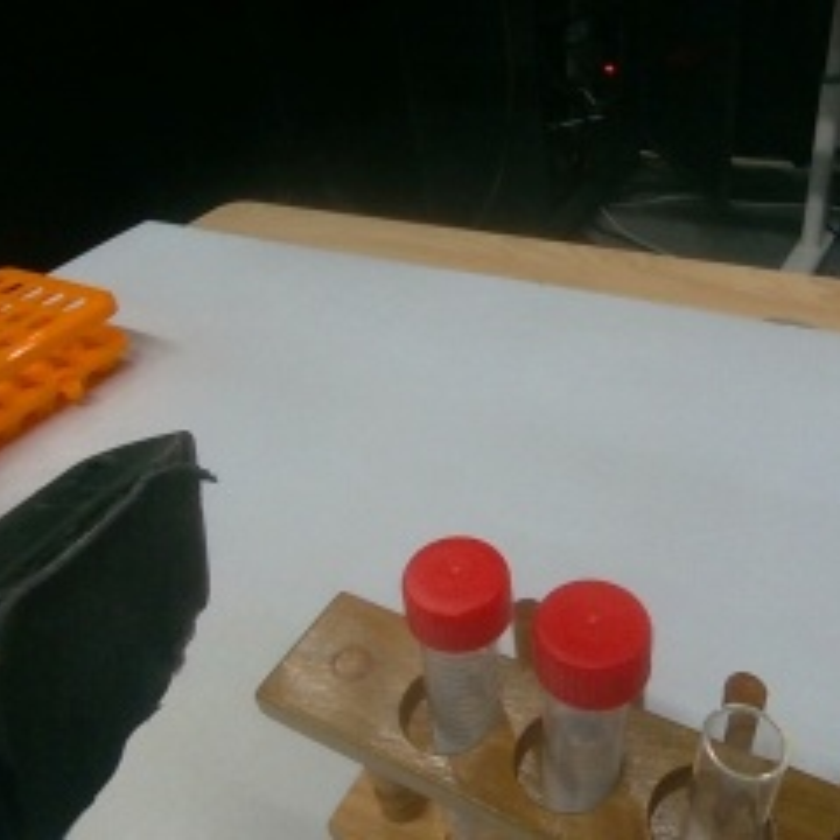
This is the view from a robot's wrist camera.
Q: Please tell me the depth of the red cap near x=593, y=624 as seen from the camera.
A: 13.0 cm or so.
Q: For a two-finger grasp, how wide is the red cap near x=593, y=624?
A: Just about 1.9 cm.
